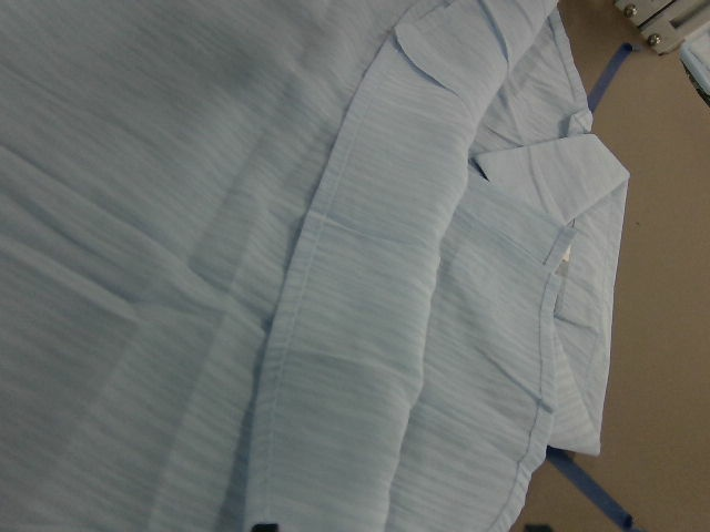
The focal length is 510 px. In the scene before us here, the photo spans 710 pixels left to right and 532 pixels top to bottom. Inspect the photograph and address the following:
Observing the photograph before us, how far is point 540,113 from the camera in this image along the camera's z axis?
13.22 inches

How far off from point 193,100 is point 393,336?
127 mm

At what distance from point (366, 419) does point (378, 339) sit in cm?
3.2

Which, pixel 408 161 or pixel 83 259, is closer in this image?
pixel 83 259

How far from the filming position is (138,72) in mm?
200

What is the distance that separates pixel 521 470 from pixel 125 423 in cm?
16.2

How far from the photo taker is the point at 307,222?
21.3 cm

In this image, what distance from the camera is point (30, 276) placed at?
6.24 inches

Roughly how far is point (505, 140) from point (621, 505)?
20.8 cm

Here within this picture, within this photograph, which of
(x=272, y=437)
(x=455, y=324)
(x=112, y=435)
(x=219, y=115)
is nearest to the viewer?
(x=112, y=435)

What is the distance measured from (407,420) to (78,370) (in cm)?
12.0

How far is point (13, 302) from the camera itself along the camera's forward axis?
154mm

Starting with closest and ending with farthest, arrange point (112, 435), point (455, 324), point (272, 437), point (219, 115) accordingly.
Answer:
point (112, 435), point (272, 437), point (219, 115), point (455, 324)

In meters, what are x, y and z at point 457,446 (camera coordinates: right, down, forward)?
(0.042, 0.075, 0.212)

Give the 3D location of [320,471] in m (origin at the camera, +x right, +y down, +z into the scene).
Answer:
(-0.013, 0.074, 0.183)

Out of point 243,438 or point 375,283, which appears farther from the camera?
point 375,283

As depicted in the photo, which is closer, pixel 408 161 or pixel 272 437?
pixel 272 437

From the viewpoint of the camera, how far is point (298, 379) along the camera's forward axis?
0.620 feet

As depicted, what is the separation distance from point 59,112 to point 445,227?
0.164 m

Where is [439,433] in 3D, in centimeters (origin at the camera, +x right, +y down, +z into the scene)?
(3.4, 7.0, 21.0)

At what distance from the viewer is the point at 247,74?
0.227 meters

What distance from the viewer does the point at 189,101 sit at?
8.18 inches

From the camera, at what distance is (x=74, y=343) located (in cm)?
15.8
